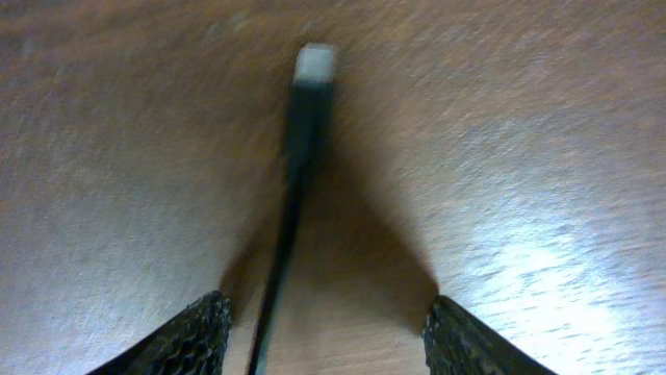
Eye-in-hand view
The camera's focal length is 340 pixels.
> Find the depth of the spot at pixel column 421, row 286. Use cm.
9.7 cm
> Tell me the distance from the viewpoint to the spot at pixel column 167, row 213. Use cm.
9.3 cm
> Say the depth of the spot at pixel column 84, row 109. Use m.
0.086 m
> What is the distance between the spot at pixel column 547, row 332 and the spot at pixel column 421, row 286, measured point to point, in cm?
4.2 cm
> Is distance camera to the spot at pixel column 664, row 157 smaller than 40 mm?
No
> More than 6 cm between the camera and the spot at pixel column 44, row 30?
Yes
